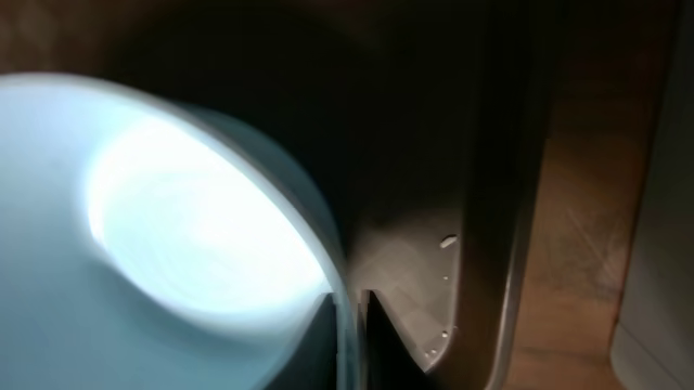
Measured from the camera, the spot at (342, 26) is 10 cm away.
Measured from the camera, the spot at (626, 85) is 9 cm away.
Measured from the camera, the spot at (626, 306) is 11 cm away.
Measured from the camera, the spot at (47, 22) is 11 cm away.
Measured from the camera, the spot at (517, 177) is 10 cm away.
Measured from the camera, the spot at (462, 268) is 11 cm away.
